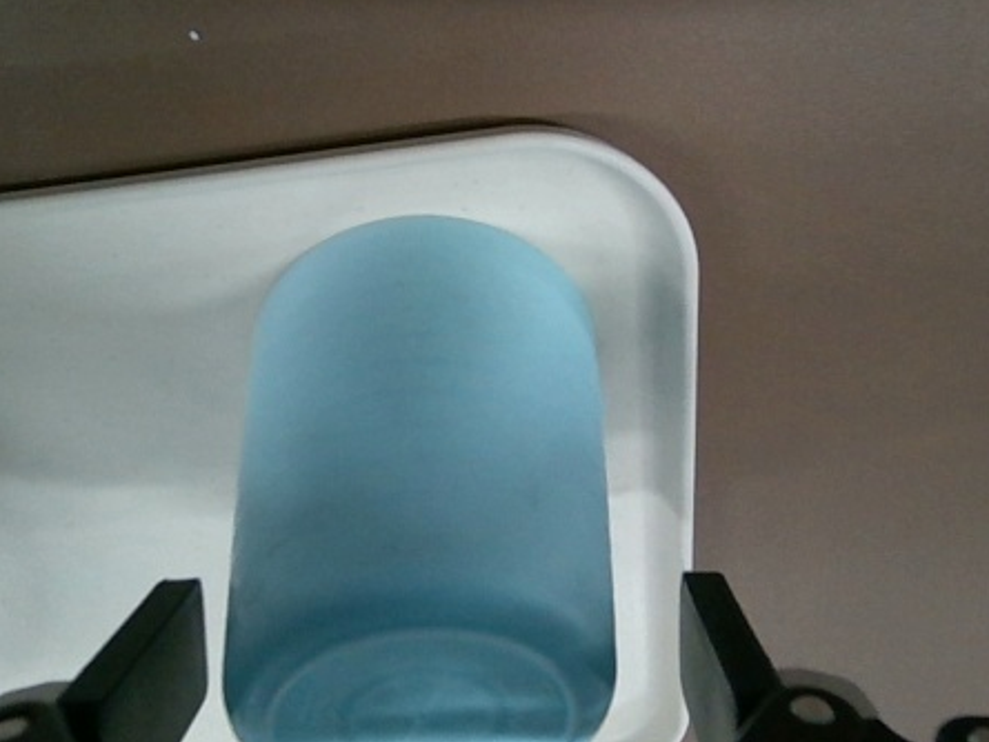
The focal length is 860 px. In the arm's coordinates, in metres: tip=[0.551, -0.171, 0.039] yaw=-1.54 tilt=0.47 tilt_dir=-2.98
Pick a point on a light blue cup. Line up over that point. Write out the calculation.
Light blue cup: pixel (421, 649)
Going straight down, the gripper lands at: (442, 428)
Error right in the image ≈ -0.002 m
Error up in the image ≈ 0.039 m (as if seen from straight overhead; perspective puts the point's pixel below the landing spot)
Image right, in the arm's axes = (cos(yaw), sin(yaw)) = (cos(-1.54), sin(-1.54)) = (0.031, -1.000)
Image up, in the arm's axes = (-sin(yaw), cos(yaw)) = (1.000, 0.031)
Move = error right × image right + error up × image up = -0.002 × (0.031, -1.000) + 0.039 × (1.000, 0.031) = (0.039, 0.003) m
Target = tip + move = (0.551, -0.171) + (0.039, 0.003) = (0.590, -0.168) m
Distance to move = √(0.039² + 0.003²) = 0.039 m
Lined up to begin with (within 0.02 m)? 0.039 ≥ 0.02, so no
